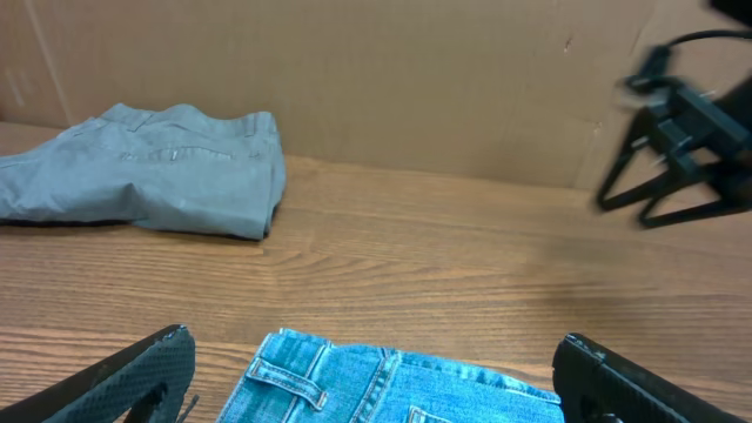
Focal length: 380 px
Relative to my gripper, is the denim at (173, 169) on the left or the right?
Left.
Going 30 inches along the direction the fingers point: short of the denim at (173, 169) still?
No.
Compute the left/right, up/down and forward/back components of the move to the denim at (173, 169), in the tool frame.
Left: 9.0 inches, down: 2.8 inches and forward: 13.0 inches.
